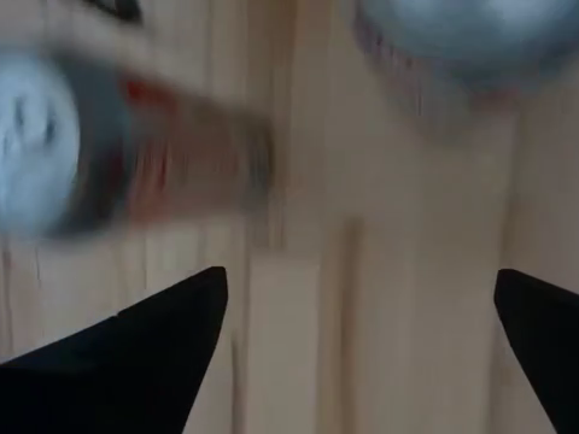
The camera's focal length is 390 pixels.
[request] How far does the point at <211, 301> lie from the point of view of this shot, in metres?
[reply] About 0.096 metres from the camera.
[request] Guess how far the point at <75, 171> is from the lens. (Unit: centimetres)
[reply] Looks like 11.1 centimetres.
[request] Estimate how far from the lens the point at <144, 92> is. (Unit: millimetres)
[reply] Around 128 millimetres.
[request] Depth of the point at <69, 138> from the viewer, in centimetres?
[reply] Roughly 11.0 centimetres from the viewpoint.
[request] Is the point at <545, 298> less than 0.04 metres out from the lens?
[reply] no
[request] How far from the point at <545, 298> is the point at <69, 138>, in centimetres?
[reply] 12.5 centimetres or so.
